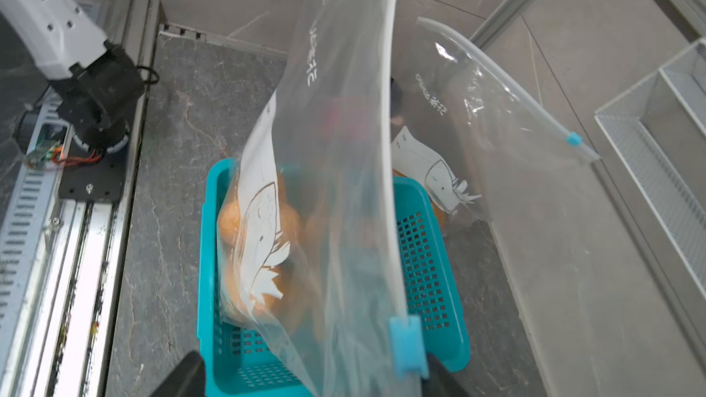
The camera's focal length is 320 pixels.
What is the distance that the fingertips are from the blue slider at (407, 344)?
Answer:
about 3 centimetres
